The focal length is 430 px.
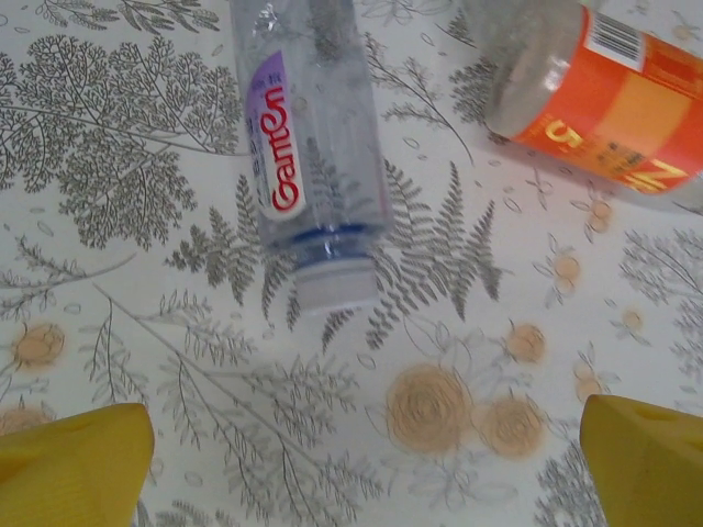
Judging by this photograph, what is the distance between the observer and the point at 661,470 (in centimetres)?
6.9

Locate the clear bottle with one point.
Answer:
[313, 154]

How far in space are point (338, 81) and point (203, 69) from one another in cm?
7.5

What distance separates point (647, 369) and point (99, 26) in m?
0.32

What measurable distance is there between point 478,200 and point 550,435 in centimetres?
11.8

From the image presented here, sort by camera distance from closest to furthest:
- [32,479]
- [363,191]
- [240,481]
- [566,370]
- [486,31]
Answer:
[32,479] < [363,191] < [240,481] < [566,370] < [486,31]

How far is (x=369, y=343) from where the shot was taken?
0.20 metres

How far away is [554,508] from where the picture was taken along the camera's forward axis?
0.20 meters

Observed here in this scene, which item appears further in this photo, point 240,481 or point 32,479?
point 240,481

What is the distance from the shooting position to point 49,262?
0.19 m

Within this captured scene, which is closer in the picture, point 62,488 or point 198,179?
point 62,488

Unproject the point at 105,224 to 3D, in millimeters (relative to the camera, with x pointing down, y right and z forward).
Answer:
(-18, -115, 195)

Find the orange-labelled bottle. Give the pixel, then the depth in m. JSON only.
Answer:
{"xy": [610, 99], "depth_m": 0.165}

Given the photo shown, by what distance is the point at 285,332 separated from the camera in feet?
0.64

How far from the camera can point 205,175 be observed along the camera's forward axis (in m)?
0.20

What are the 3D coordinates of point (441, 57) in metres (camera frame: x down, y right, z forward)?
(-0.109, 0.045, 0.224)

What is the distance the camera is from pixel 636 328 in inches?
8.37

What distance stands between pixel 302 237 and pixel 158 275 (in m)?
0.08

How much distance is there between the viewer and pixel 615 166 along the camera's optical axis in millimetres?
186
